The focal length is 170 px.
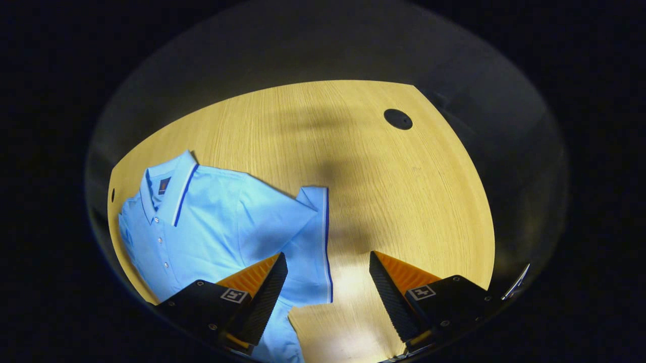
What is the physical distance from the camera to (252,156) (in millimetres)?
196

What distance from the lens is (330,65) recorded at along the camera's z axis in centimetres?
22.5

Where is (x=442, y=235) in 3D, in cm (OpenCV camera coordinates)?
(16.2, 7.8, 16.8)

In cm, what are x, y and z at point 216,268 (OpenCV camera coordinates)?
(-12.8, 11.3, 13.7)

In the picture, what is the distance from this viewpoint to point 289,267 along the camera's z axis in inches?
5.84

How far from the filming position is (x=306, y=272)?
0.483ft

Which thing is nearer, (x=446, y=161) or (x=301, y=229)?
(x=301, y=229)

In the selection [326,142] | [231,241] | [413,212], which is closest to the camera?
[231,241]

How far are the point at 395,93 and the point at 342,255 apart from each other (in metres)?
0.35

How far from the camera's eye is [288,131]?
8.32 inches

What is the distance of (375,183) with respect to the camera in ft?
0.62

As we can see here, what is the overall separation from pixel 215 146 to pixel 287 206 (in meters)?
0.16

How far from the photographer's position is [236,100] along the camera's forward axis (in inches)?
9.33

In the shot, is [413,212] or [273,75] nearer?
[413,212]

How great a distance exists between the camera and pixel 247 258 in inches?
5.82

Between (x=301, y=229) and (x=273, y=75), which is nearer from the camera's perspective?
(x=301, y=229)

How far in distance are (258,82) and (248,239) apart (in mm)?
303

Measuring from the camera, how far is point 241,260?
5.78 inches

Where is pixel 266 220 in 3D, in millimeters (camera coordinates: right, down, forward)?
(-63, 44, 166)

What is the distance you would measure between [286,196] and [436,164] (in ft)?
0.74

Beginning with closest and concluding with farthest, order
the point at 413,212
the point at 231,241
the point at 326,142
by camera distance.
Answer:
the point at 231,241
the point at 413,212
the point at 326,142

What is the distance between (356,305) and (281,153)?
23.1 centimetres

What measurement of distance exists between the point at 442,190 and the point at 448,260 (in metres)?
0.12
